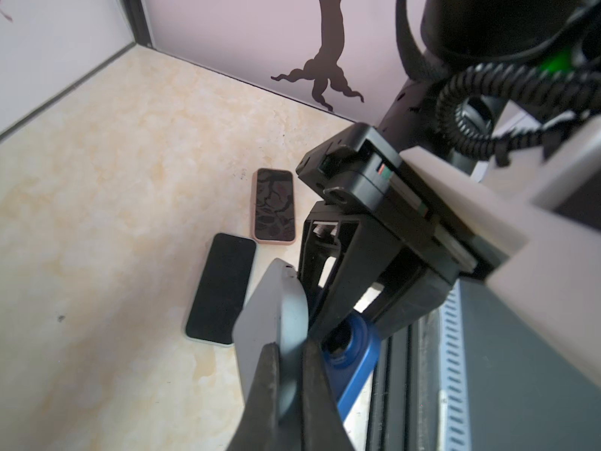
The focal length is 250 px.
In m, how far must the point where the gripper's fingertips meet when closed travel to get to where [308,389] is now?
0.028

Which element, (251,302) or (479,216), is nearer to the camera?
(479,216)

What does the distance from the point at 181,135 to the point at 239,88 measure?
202mm

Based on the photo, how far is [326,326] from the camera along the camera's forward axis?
0.367 feet

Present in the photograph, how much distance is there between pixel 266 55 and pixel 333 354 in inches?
27.44

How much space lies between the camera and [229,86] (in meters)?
0.597

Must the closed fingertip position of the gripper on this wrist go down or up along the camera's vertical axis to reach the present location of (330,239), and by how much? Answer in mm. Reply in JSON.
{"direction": "up", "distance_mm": 40}

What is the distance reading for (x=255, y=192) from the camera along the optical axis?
0.459 metres

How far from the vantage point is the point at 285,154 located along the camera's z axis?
0.524m

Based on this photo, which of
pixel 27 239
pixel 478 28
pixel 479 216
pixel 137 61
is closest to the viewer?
pixel 479 216

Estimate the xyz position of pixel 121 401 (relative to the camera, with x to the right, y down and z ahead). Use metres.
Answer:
(-0.208, 0.189, 0.287)

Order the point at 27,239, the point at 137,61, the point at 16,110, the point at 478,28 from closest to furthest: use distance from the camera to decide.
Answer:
1. the point at 478,28
2. the point at 27,239
3. the point at 16,110
4. the point at 137,61

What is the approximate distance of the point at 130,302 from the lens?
0.336 m

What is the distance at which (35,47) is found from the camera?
44.9 cm

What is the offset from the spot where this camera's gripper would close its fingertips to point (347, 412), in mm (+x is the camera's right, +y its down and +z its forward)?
(23, 18, 2)

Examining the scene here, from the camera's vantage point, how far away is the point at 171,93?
548 mm

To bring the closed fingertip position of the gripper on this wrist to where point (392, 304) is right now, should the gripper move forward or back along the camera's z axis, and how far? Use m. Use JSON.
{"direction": "forward", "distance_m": 0.021}

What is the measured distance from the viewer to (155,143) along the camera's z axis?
47.3cm

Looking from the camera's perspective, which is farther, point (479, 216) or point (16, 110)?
point (16, 110)

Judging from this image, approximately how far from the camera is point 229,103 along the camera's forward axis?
0.570 metres

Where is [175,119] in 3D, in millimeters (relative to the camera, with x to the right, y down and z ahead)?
(-266, -211, 512)

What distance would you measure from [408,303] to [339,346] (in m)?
0.036

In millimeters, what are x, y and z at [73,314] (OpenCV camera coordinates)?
(-297, 107, 316)

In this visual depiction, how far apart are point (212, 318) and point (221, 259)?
7.9cm

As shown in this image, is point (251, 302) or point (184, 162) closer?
point (251, 302)

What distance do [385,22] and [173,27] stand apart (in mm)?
534

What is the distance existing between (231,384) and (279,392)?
11.78 inches
